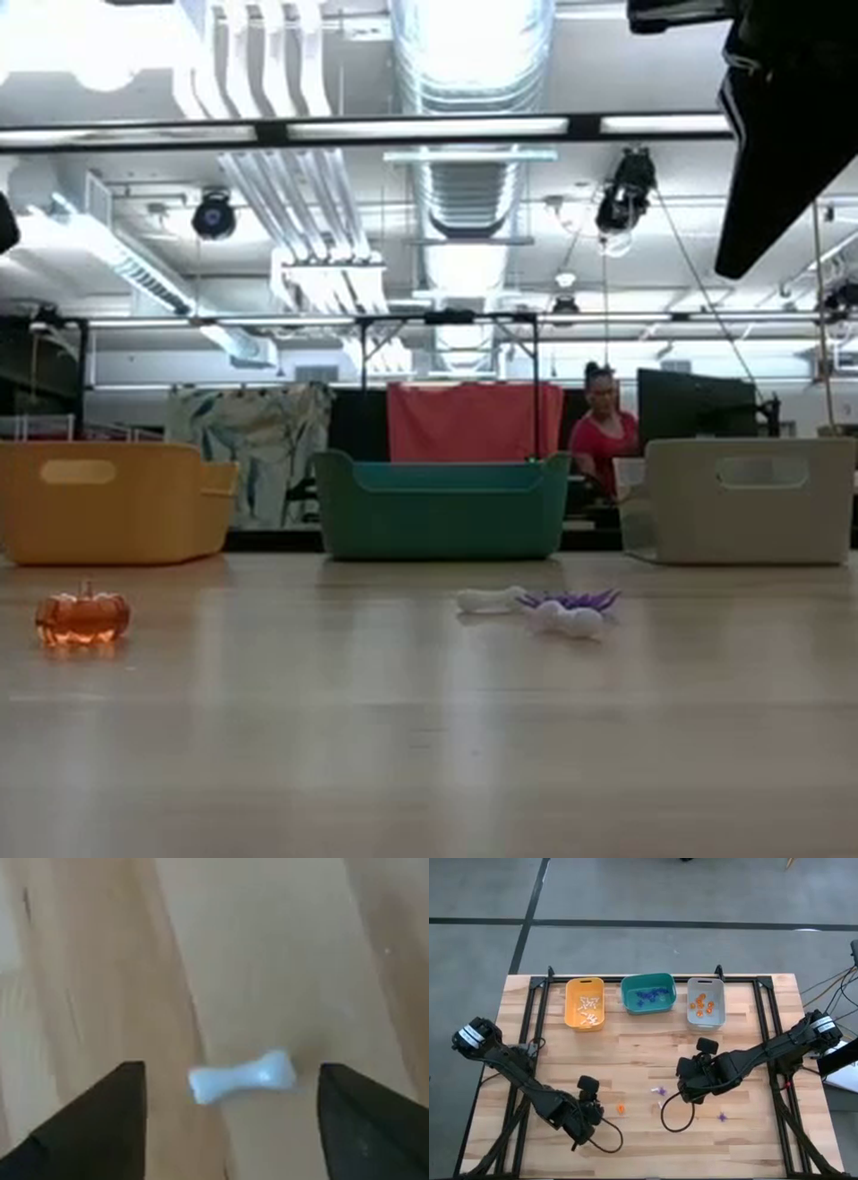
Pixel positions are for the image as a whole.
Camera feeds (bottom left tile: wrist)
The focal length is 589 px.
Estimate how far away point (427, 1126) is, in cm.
7.9
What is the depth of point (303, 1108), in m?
0.134
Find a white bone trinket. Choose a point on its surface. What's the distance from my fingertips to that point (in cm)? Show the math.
Where the fingertips would meet: pixel (235, 1089), depth ≈ 11.0 cm
White bone trinket: pixel (243, 1075), depth ≈ 13.8 cm
Forward = object depth - fingertip depth = 13.8 - 11.0 = 2.8 cm
Right of the fingertips ≈ 0.5 cm
Down from the fingertips ≈ 0.2 cm
Total distance = √(forward² + right² + down²) = √(2.8² + 0.5² + 0.2²) = 2.9 cm
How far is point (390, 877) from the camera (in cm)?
12.7
